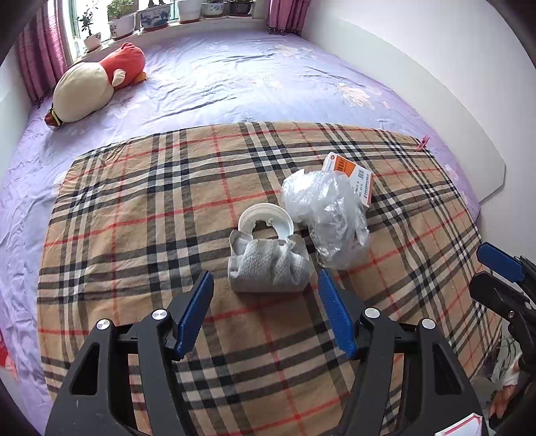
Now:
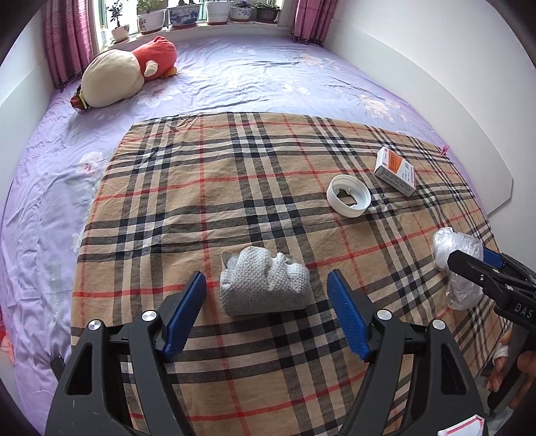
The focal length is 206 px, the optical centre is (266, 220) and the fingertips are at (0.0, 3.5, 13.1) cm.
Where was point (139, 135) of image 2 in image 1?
[77, 173]
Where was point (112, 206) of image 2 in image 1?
[54, 253]
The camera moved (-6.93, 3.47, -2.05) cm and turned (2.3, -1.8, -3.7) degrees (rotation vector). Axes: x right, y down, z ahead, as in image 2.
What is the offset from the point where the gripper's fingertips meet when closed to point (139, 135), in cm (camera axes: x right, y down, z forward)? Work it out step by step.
In image 1: (77, 173)
Lens distortion: too large to triangulate
Estimated depth ≈ 19.2 cm
Right of the camera ≈ -14.8 cm
Down from the camera ≈ -9.8 cm
From the fingertips = (right, down, depth) - fingertips = (-14.8, -9.8, 19.2) - (0.0, 3.5, 13.1) = (-14.8, -13.3, 6.1) cm
Between the fingers? no
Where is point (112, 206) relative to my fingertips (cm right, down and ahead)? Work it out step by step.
In image 1: (54, 253)
Lens distortion: too large to triangulate
Estimated depth ≈ 13.9 cm
Right of the camera ≈ -13.1 cm
Down from the camera ≈ -1.2 cm
From the fingertips = (right, down, depth) - fingertips = (-13.1, -1.2, 13.9) - (0.0, 3.5, 13.1) = (-13.1, -4.7, 0.8) cm
Between the fingers? no
